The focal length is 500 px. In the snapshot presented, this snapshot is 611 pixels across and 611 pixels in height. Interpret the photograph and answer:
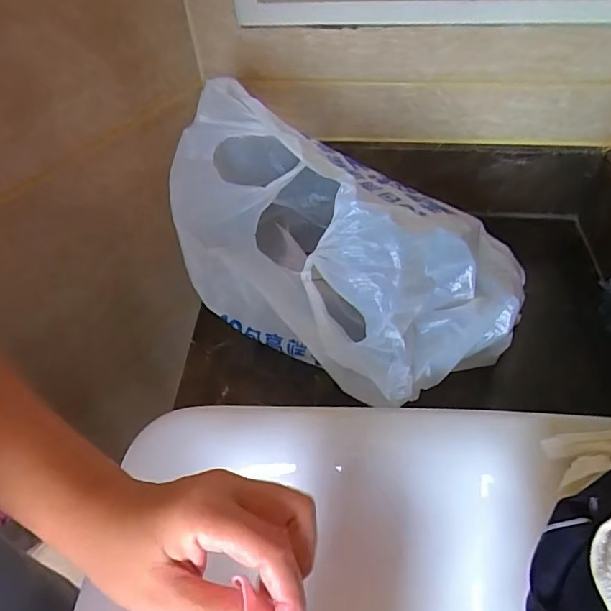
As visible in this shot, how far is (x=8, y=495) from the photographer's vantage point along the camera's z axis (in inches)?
10.07

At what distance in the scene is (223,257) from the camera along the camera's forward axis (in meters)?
0.527

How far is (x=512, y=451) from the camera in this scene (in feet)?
1.256

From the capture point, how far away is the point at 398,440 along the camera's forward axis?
399 millimetres

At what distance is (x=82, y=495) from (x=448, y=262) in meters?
0.326

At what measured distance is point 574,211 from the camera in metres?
0.677

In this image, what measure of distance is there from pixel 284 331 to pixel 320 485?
0.152 meters

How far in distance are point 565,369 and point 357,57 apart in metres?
0.430

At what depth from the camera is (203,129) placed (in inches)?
19.61

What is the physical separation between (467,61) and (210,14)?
31.2cm

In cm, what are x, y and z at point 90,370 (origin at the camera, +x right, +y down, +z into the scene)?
(-28.0, 8.5, 64.5)

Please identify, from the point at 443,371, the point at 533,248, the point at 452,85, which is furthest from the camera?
the point at 533,248

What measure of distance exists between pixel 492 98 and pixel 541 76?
0.057m

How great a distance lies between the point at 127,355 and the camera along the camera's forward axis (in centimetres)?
71.4

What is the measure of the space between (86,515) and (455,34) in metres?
0.590

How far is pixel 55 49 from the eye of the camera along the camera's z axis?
0.548 metres

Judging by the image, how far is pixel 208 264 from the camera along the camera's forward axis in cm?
52.4

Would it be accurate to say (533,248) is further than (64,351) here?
Yes

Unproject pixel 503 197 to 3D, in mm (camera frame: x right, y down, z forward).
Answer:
(267, -146, 670)

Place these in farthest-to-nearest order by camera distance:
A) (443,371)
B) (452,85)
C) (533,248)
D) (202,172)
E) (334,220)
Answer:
(533,248) > (452,85) > (202,172) > (443,371) > (334,220)

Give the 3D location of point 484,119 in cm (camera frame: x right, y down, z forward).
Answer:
(22.2, -23.1, 61.7)

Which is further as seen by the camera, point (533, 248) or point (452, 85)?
point (533, 248)

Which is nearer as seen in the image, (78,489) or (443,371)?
(78,489)
